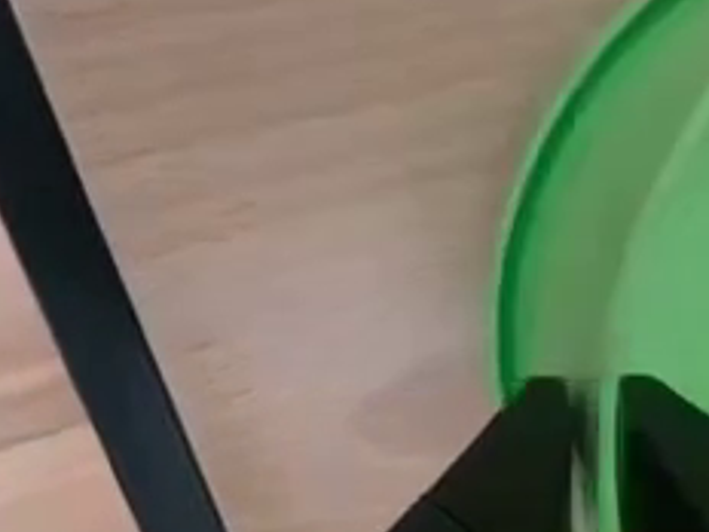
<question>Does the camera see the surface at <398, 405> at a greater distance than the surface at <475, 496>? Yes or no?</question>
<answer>Yes.</answer>
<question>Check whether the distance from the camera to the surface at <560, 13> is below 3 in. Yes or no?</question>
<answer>No.</answer>
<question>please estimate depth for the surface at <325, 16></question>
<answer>6.4 in.</answer>
